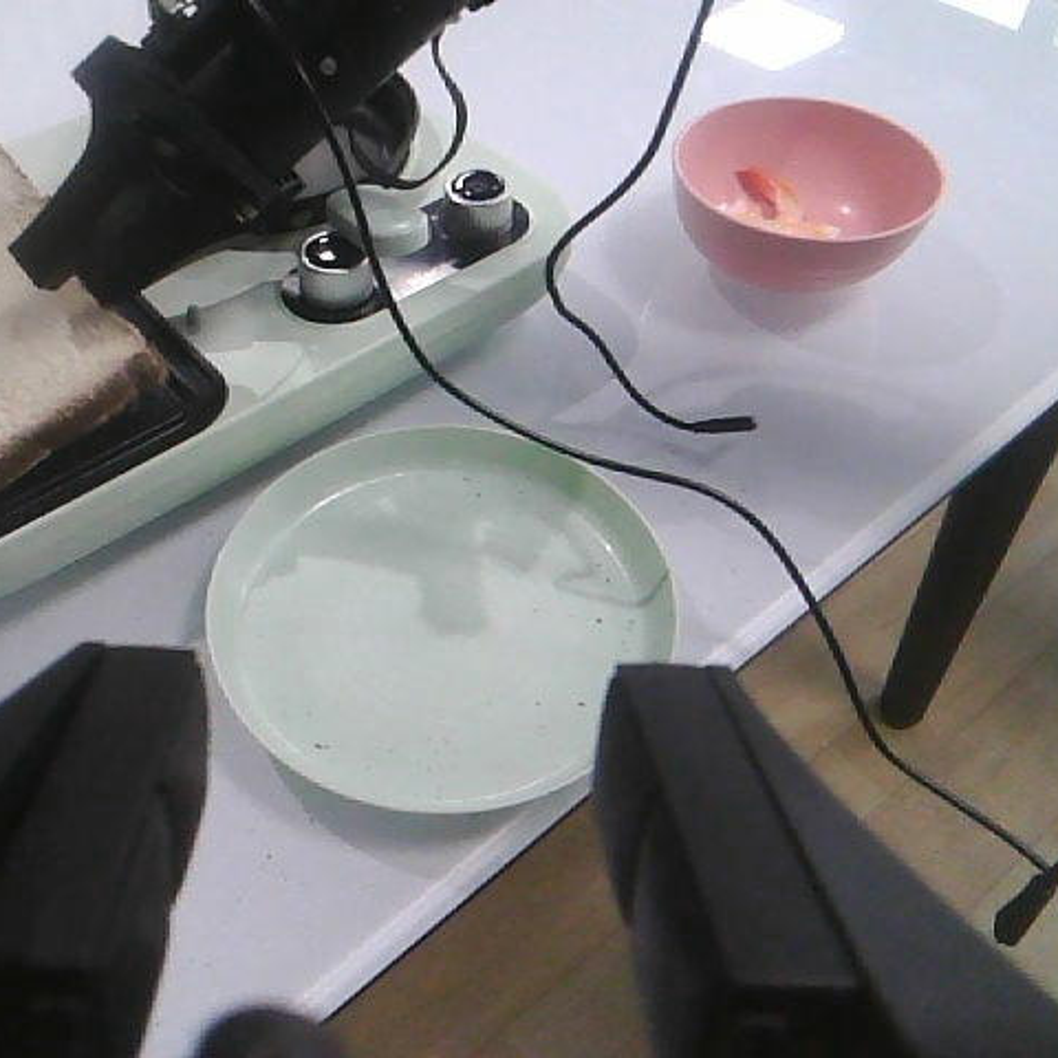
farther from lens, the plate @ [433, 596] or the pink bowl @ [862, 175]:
pink bowl
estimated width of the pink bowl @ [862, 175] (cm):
13
